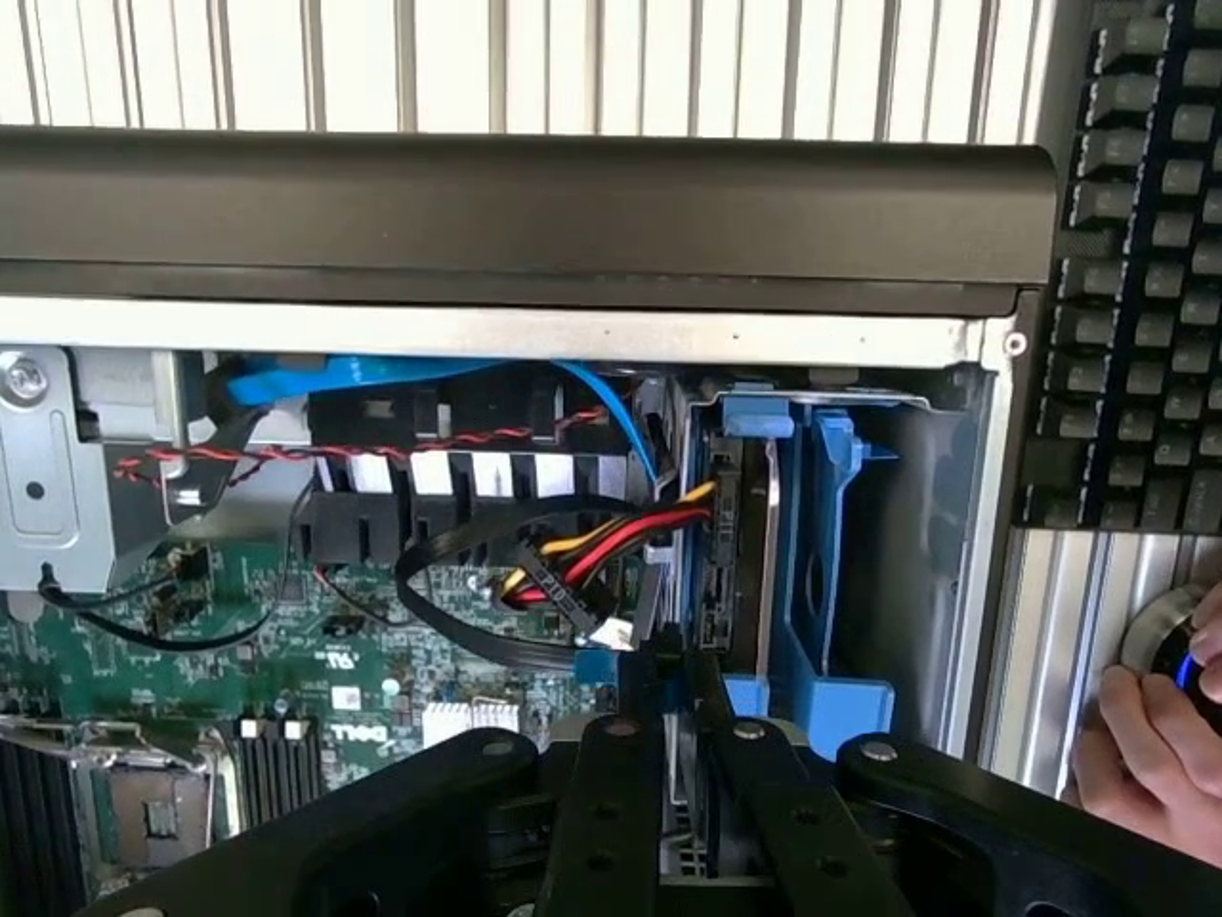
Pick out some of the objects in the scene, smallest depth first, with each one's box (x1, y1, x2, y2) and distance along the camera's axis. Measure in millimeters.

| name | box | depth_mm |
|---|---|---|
| blue flat cable | [227, 355, 659, 485] | 188 |
| red black twisted cable | [113, 407, 607, 487] | 206 |
| black keyboard | [1020, 0, 1222, 535] | 303 |
| green motherboard | [0, 543, 615, 898] | 357 |

